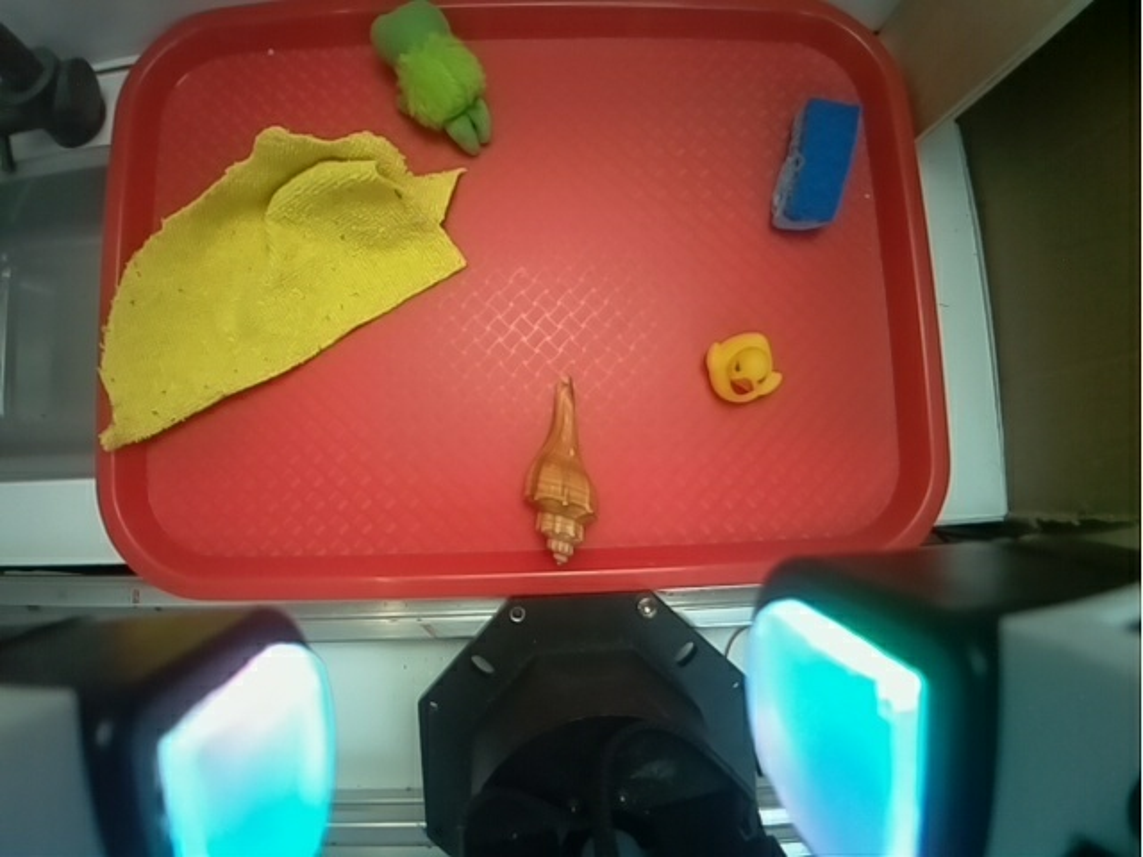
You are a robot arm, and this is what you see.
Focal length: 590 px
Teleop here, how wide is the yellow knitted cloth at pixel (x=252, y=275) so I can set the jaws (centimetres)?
about 10 cm

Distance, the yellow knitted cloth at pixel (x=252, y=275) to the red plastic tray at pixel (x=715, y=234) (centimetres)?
about 25 cm

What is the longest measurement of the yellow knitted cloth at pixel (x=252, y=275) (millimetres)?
about 187 mm

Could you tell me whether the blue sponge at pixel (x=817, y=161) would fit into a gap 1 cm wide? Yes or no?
no

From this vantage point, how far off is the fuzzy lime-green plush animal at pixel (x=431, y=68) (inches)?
about 11 in

